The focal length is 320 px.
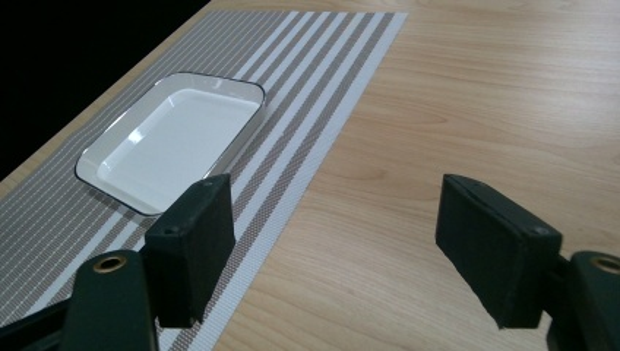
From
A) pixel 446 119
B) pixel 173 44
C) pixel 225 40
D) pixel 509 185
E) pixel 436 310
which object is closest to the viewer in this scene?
pixel 436 310

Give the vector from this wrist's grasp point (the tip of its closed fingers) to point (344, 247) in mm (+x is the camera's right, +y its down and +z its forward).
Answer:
(13, 39, 86)

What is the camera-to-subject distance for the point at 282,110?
29.2 centimetres

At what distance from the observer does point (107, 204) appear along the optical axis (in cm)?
27.5

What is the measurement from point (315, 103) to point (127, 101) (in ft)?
0.770

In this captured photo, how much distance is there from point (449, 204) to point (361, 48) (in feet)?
0.874

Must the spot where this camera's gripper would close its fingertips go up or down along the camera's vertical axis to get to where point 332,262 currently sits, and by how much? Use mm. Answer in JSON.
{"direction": "down", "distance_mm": 47}

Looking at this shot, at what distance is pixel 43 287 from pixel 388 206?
0.263 m

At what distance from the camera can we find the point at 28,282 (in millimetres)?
245

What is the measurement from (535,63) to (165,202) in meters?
0.318

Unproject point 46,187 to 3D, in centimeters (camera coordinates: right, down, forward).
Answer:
(-26.0, 1.3, 31.1)

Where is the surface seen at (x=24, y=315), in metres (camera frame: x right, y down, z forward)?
(-0.205, 0.101, 0.228)

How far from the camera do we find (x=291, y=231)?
215 mm

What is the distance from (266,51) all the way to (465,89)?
0.215m

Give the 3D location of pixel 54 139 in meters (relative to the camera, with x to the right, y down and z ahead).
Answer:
(-0.292, -0.041, 0.362)

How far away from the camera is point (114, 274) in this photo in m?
0.062

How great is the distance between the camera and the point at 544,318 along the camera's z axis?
0.499ft

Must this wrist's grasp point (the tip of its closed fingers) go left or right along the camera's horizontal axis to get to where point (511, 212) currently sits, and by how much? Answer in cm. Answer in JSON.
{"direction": "right", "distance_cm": 3.7}

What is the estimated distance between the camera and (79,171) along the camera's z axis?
28.4 centimetres

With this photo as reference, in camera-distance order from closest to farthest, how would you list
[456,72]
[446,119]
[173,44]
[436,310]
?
[436,310] < [446,119] < [456,72] < [173,44]

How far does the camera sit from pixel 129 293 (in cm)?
5.7

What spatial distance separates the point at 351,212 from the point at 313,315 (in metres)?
0.068

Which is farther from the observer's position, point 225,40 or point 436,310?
point 225,40

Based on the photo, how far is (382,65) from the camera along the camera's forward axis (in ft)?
0.973

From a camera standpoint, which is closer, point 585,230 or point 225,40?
point 585,230

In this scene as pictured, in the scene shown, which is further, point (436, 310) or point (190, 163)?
point (190, 163)

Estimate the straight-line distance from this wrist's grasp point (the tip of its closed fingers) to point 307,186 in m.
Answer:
0.122
